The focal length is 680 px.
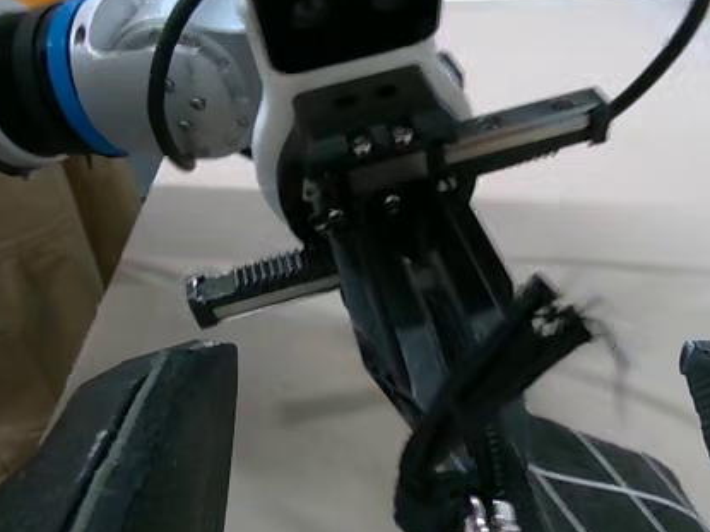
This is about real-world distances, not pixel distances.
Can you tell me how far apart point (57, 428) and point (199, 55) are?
0.182 meters

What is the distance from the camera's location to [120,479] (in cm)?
6.3

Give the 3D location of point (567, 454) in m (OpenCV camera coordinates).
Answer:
(0.038, 0.034, 0.119)

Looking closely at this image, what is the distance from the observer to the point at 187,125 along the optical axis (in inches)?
9.53

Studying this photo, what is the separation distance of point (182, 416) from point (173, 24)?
6.12 inches

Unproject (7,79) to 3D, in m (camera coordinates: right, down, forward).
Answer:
(-0.124, -0.067, 0.249)

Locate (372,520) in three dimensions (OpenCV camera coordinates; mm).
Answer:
(5, 77, 202)

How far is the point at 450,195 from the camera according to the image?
172mm

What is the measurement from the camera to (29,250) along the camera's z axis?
576 millimetres

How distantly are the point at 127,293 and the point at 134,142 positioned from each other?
7.5cm

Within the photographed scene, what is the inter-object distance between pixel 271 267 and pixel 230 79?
0.088m

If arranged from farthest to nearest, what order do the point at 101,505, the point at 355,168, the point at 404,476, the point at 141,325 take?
the point at 141,325
the point at 355,168
the point at 404,476
the point at 101,505

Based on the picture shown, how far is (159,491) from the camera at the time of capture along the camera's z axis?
0.219ft

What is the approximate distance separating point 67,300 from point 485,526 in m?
0.595

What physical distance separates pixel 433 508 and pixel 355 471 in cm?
11.5

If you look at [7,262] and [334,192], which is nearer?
[334,192]

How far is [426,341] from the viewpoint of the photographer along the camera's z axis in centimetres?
14.1

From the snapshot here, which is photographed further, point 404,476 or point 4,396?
point 4,396

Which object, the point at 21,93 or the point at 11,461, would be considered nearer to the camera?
the point at 21,93

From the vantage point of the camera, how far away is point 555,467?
0.373 ft

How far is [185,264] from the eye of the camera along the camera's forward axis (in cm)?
31.4

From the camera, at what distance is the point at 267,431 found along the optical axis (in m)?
0.232

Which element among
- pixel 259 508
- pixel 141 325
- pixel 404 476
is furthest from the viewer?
pixel 141 325
